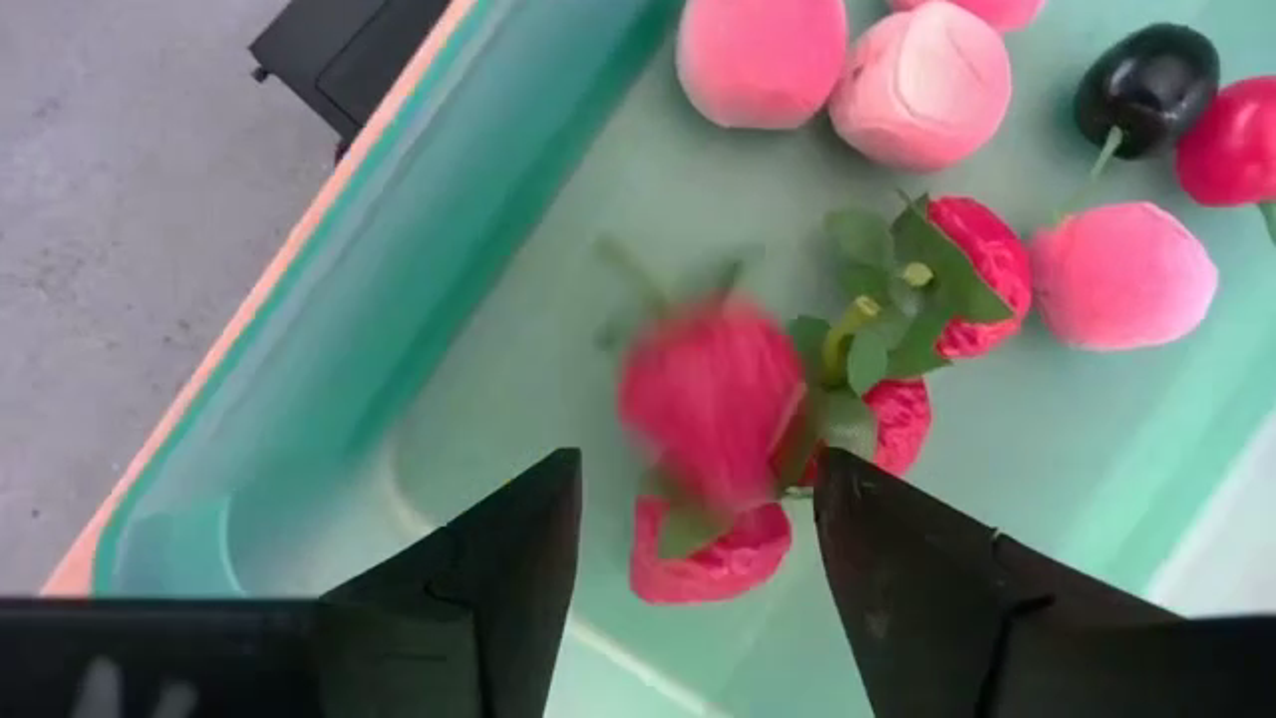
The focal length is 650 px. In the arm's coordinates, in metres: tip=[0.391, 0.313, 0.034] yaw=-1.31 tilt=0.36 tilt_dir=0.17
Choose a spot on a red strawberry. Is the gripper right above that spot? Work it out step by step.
Red strawberry: at (710, 399)
Where the gripper would land: (703, 478)
Offset right in the image: about 0.000 m
Offset up in the image: about 0.013 m
Image right, in the arm's axes = (cos(yaw), sin(yaw)) = (cos(-1.31), sin(-1.31)) = (0.258, -0.966)
Image up, in the arm's axes = (-sin(yaw), cos(yaw)) = (0.966, 0.258)
Move = offset right * image right + offset up * image up = 0.000 * (0.258, -0.966) + 0.013 * (0.966, 0.258) = (0.013, 0.003) m
Target = tip + move = (0.391, 0.313) + (0.013, 0.003) = (0.404, 0.316) m
Distance to move = sqrt(0.013^2 + 0.003^2) = 0.013 m
Lined up (within 0.02 m)? 0.013 < 0.02, so yes
